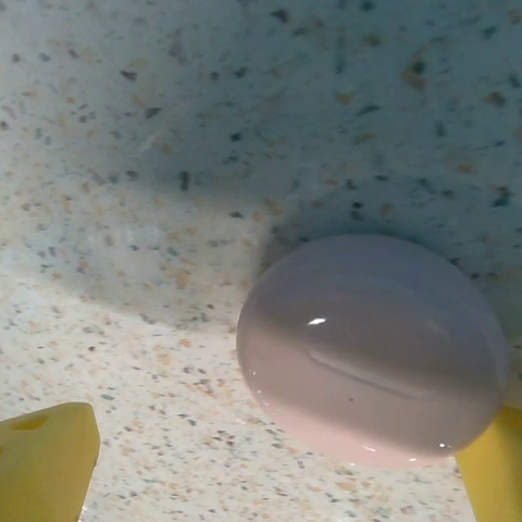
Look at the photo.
Q: How close are the fingertips to the pink case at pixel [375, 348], distance-wise, in cm? A rough figure will do. Spell it out.
A: three centimetres
